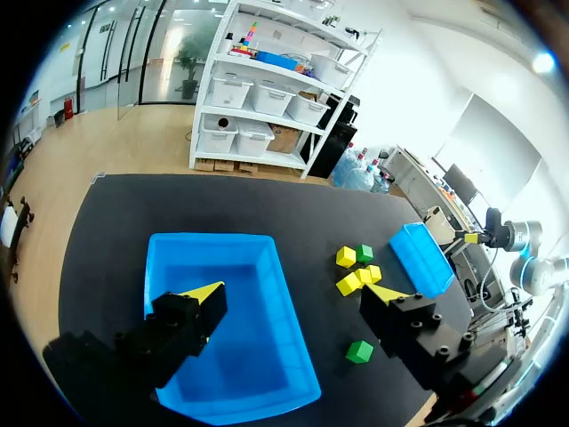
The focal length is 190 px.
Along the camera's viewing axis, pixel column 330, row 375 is 20.9 centimeters out.
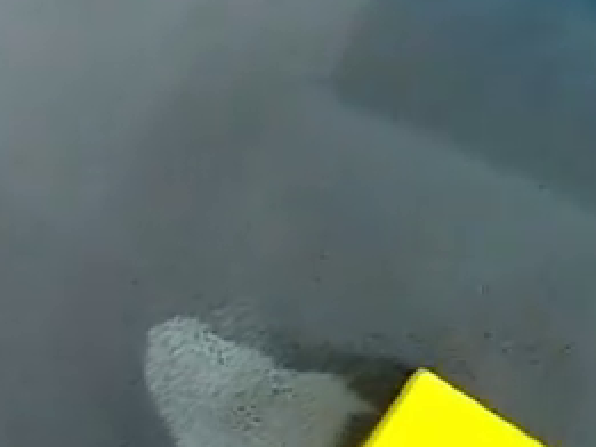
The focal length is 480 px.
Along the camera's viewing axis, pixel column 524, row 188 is 11.5 centimeters out.
